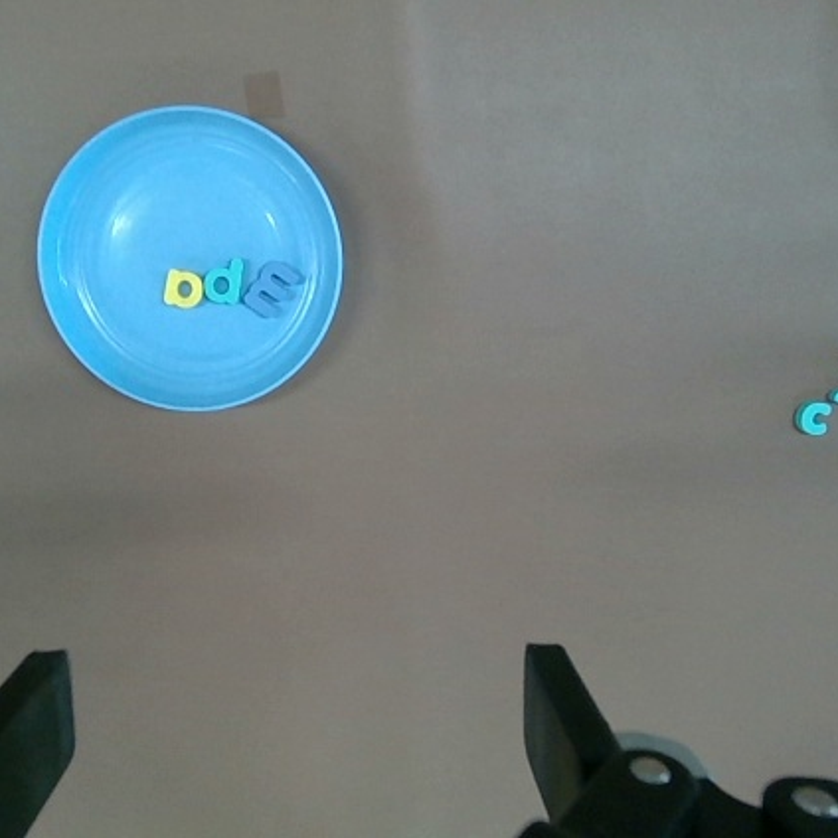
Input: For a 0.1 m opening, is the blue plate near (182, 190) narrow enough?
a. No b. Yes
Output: a.
